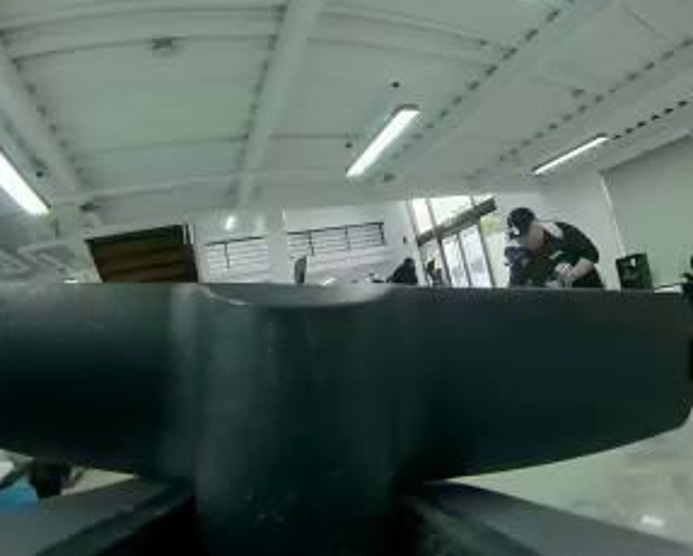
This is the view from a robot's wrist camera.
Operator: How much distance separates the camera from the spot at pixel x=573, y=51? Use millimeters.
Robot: 2705 millimeters, roughly.
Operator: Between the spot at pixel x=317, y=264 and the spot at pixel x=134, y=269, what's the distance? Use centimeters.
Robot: About 249.9 centimeters, straight-line.
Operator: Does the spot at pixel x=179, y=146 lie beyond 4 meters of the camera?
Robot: no
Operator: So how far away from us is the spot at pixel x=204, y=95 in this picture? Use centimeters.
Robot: Its depth is about 234.2 centimeters.
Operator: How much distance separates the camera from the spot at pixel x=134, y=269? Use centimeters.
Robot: About 435.8 centimeters from the camera.
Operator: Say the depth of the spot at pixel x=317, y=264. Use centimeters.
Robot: I'd say 490.1 centimeters.
